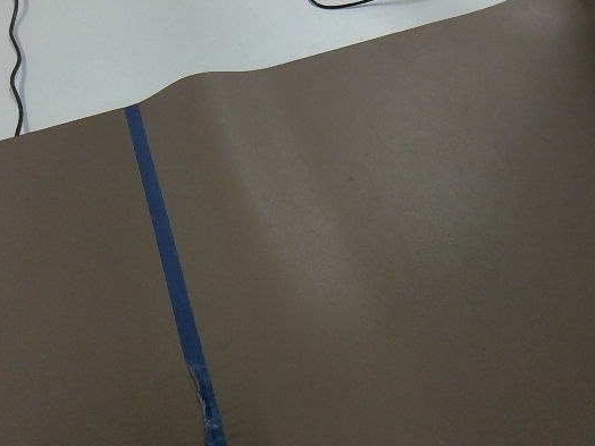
what depth is the surface at column 14, row 13 at
Options: 122.4cm | 61.5cm | 15.5cm | 30.9cm

61.5cm

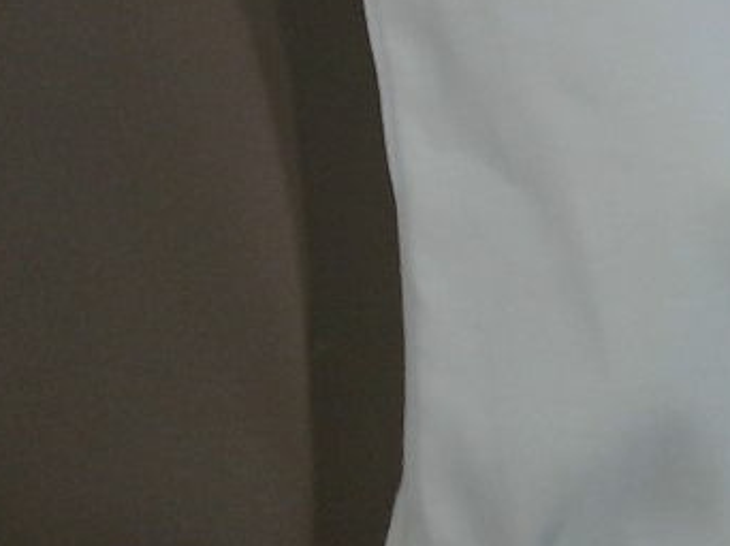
what depth is the surface at column 361, row 395 at
Options: 9.9cm | 17.9cm

17.9cm

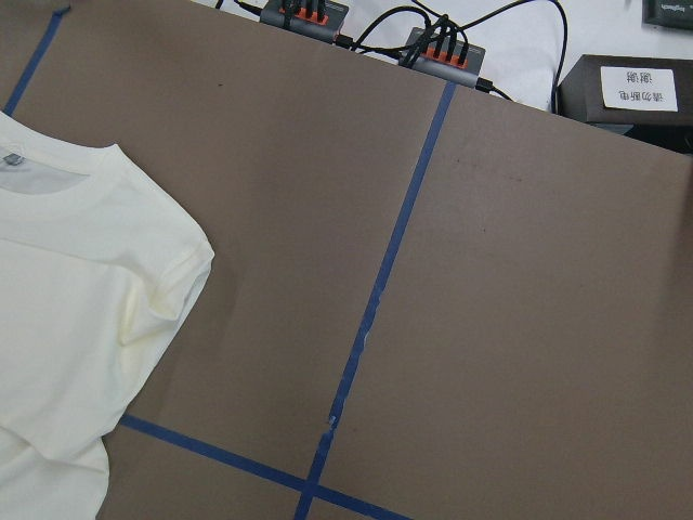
what depth is the surface at column 178, row 376 at
Options: 23.2cm | 44.1cm | 83.7cm

44.1cm

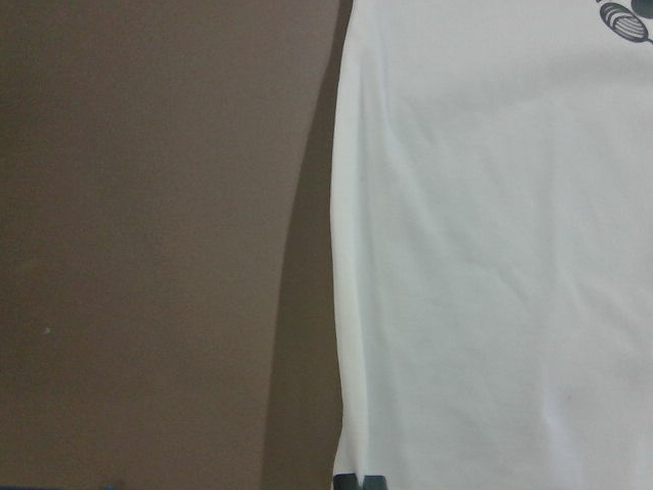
what depth is the surface at column 433, row 205 at
Options: 14.7cm | 21.4cm

21.4cm

